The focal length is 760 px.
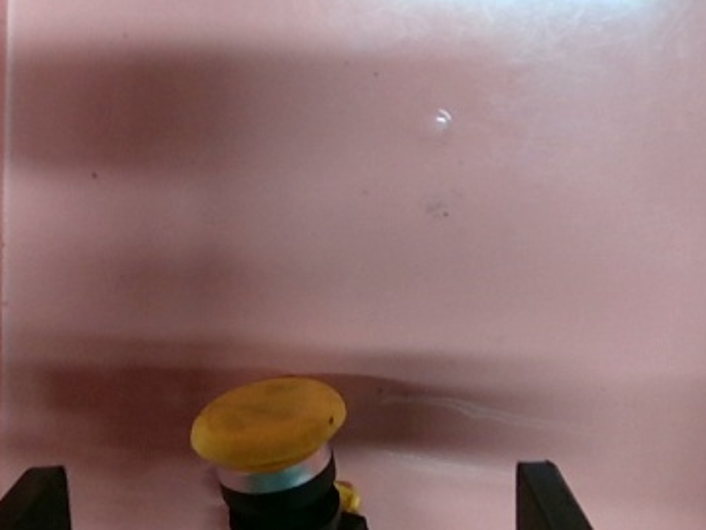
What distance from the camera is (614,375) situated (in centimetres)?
20.8

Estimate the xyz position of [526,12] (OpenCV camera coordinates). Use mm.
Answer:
(42, -61, 179)

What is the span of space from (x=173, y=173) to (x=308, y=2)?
56 mm

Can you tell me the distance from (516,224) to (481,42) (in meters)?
0.047

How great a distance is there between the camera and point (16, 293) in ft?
0.679

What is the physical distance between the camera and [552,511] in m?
0.132

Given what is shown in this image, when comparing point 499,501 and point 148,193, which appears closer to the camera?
point 148,193

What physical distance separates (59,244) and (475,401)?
0.120 metres

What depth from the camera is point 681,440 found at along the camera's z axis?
0.213m

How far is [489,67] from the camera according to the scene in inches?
7.24

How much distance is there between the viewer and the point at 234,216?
0.649ft

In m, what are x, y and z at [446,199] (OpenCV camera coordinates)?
(0.024, -0.017, 0.194)

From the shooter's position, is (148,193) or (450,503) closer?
(148,193)

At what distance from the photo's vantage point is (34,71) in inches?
7.39

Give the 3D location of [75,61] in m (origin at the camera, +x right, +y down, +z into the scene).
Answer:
(-0.070, -0.051, 0.187)

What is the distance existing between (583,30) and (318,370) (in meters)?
0.112

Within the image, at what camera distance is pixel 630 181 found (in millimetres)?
191

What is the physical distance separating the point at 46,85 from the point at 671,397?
0.184 m

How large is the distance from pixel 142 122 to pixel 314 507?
0.105 metres

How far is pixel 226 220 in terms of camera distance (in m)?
0.198

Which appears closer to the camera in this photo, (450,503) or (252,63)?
(252,63)
